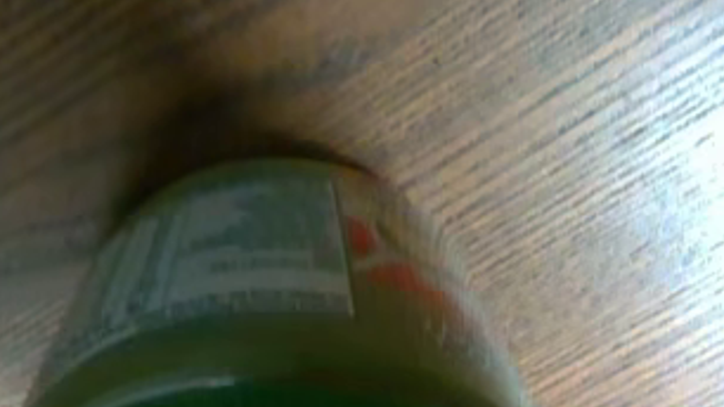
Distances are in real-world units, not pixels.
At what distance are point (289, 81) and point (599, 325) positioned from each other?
2.80 inches

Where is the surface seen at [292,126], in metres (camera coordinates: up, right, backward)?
(0.012, -0.011, -0.121)

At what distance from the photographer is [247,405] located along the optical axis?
6.2cm

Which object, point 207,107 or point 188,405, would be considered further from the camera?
point 207,107

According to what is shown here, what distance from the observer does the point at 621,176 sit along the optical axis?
131mm

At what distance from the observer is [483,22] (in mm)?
118

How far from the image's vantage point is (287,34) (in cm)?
11.6

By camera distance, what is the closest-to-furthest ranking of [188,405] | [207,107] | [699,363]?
[188,405] < [207,107] < [699,363]

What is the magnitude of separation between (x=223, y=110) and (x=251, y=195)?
21 mm

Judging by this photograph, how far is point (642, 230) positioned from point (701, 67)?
0.028 meters

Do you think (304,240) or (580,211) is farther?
(580,211)

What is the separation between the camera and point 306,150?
0.123 m

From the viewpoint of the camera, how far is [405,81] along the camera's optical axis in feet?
0.395

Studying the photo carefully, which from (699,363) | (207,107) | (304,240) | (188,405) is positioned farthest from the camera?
(699,363)

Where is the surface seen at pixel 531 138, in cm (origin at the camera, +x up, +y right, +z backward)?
(1.1, 2.7, -12.7)

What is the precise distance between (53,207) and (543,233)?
3.24 inches

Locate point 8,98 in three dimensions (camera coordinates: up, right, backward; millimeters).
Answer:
(17, -55, -115)

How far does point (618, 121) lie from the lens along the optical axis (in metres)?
0.127

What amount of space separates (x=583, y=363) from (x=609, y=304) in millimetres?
13

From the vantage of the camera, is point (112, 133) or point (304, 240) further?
point (112, 133)

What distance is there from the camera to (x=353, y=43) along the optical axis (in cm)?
11.7

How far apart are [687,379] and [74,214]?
11.5 cm

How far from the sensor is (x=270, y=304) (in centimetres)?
7.5
